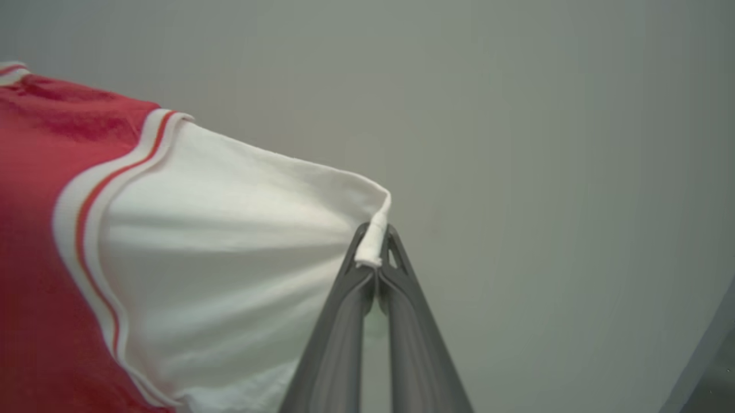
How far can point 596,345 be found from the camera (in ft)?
0.877

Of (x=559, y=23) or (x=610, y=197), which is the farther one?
(x=610, y=197)

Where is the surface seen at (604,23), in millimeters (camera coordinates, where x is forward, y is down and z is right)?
(191, -130, 169)

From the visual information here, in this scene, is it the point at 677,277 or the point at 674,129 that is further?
the point at 677,277

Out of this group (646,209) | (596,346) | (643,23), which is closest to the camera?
(643,23)

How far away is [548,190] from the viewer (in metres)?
0.227

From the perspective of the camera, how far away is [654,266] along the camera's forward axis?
24.2cm

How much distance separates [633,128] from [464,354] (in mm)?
256

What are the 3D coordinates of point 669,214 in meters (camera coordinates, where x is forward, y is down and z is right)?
(0.227, 0.007, 0.256)

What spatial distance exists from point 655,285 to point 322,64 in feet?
1.153

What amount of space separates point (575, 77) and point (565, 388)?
30.3 centimetres

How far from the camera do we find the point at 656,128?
0.209m

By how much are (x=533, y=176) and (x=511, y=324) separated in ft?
0.471

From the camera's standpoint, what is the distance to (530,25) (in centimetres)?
19.3

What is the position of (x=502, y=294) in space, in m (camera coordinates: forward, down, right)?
(0.256, 0.081, 0.124)

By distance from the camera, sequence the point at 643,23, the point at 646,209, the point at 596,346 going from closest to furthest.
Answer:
1. the point at 643,23
2. the point at 646,209
3. the point at 596,346

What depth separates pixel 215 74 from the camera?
0.255 meters

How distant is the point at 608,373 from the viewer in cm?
27.7

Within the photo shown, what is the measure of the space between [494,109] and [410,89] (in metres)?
0.065

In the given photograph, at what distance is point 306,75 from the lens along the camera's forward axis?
0.745ft

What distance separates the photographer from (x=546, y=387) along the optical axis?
285mm

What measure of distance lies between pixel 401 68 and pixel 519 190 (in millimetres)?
135

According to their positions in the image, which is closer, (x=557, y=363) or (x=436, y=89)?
(x=436, y=89)
